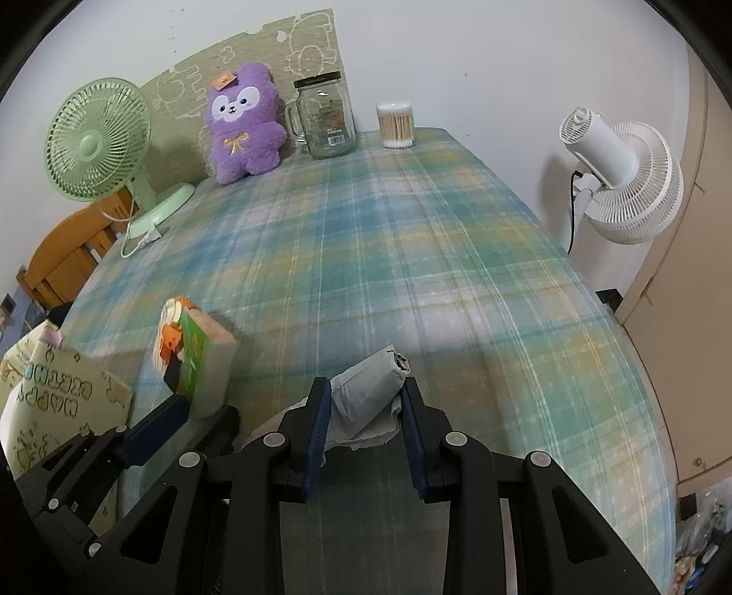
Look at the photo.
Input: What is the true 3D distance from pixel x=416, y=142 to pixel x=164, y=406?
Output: about 18.5 inches
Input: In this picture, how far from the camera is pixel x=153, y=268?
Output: about 11.3 inches
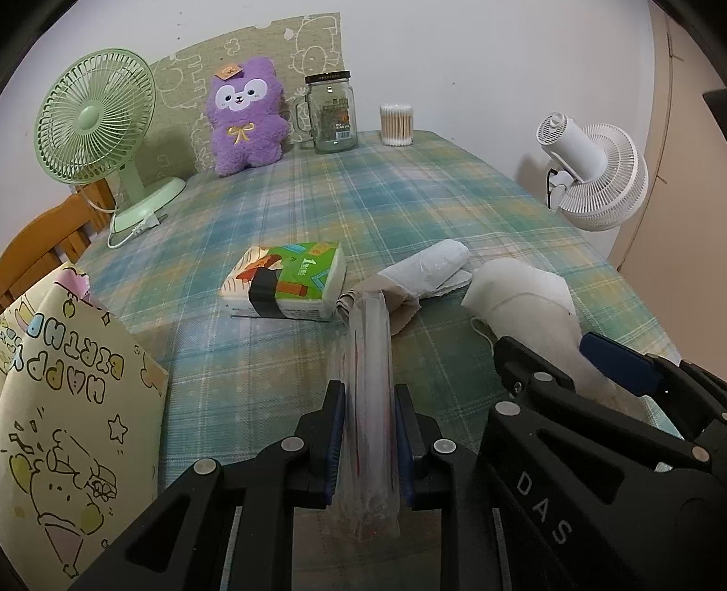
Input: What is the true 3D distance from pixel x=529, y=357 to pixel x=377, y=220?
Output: about 7.4 inches
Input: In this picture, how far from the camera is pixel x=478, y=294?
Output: about 5.8 inches
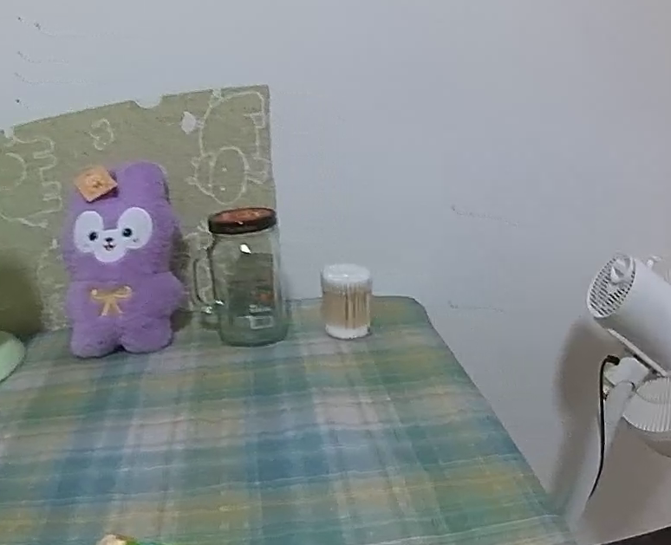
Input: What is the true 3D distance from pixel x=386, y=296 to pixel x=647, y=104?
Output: about 20.1 inches
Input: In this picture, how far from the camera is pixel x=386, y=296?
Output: about 27.8 inches
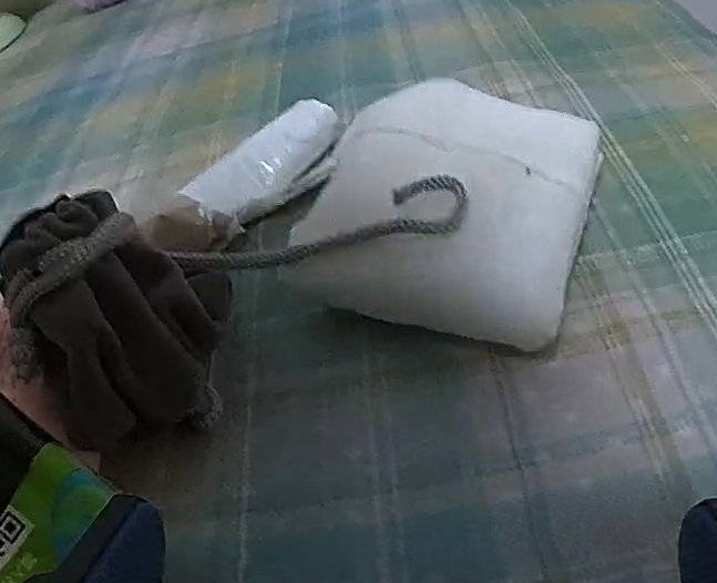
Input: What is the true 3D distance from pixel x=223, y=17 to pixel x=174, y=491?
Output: about 13.8 inches
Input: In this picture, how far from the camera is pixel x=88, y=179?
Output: about 11.3 inches
